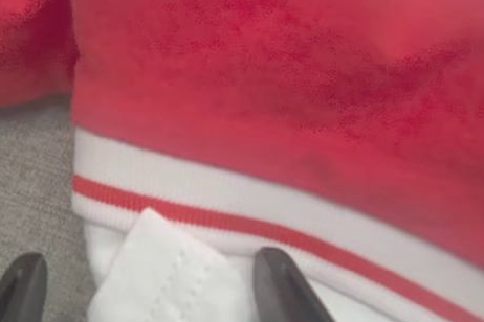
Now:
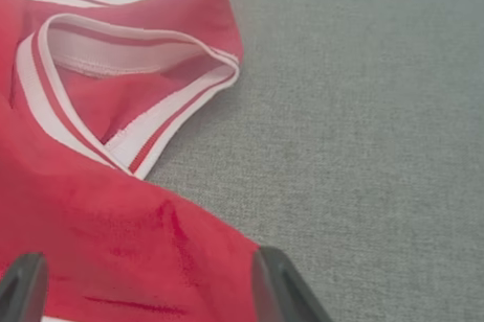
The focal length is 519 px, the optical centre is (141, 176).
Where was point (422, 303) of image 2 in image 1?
out of view
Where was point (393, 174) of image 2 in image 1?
out of view
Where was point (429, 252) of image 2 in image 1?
out of view
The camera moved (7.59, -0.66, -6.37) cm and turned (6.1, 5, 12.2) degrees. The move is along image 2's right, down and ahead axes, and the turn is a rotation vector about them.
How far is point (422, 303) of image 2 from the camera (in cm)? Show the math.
Same point in image 1: out of view, so can't triangulate
Depth by eye ≈ 16.4 cm
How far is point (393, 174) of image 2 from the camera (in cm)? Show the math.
Same point in image 1: out of view, so can't triangulate
Depth by eye ≈ 19.3 cm
